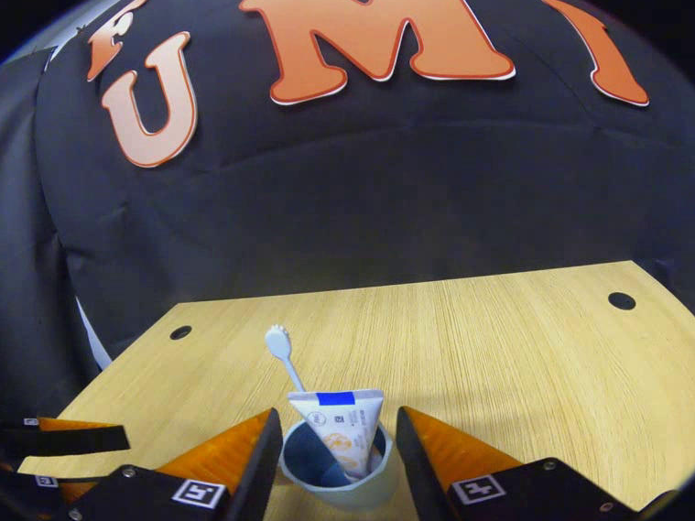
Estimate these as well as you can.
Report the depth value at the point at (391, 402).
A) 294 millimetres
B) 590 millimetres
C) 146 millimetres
A)
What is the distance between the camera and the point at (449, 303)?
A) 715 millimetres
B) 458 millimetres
B)
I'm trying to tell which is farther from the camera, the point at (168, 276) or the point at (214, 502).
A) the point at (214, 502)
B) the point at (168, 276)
B)
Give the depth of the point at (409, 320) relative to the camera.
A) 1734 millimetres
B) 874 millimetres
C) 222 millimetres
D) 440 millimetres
D)
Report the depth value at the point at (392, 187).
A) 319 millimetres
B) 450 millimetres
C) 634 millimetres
B)
